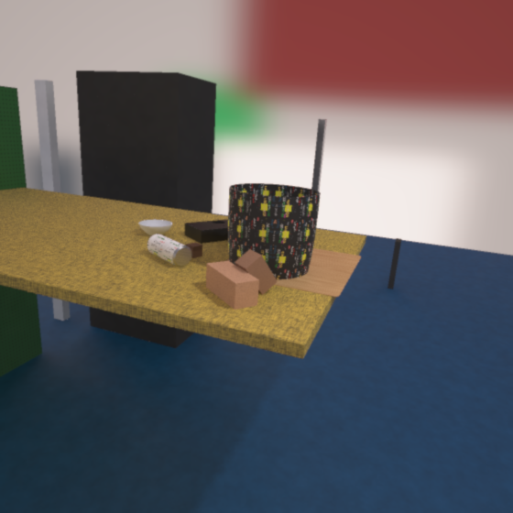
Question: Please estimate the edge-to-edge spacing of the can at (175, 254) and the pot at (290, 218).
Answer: ~3.5 inches

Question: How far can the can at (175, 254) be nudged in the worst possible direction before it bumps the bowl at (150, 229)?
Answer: ~5.5 inches

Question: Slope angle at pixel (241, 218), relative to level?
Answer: ~89 degrees

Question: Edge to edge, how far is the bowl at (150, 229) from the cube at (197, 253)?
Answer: ~6.9 inches

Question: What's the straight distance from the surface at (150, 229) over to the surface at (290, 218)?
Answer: ~19.6 inches

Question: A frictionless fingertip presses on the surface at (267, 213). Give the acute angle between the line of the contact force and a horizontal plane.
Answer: ~0 degrees

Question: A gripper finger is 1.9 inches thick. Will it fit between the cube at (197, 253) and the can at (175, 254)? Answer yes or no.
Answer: no

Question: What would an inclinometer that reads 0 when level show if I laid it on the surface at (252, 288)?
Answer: ~90 degrees

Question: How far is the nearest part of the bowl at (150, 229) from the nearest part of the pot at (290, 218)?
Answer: ~10.5 inches

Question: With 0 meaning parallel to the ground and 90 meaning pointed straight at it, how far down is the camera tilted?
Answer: ~17 degrees

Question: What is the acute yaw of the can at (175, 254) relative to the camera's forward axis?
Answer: ~42 degrees

